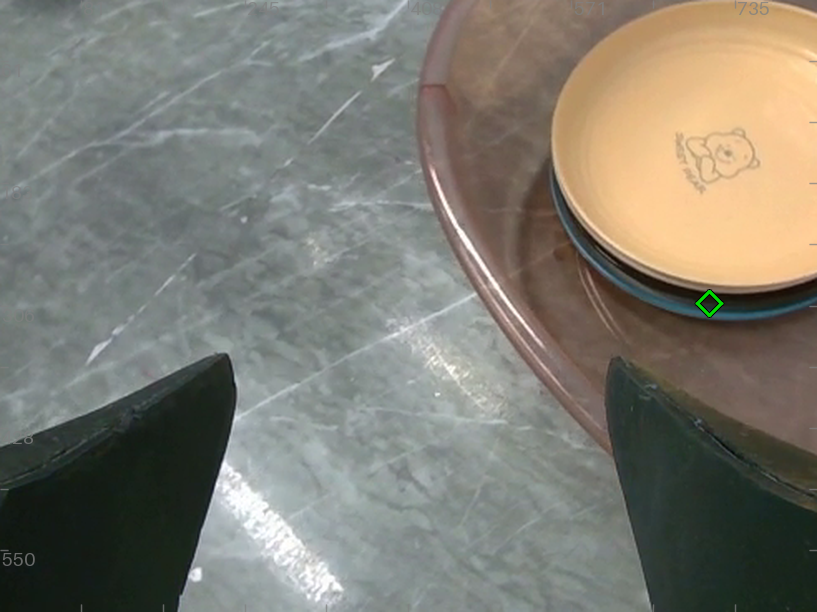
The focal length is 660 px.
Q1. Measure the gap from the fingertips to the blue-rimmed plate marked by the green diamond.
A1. Distance is 26.6 cm.

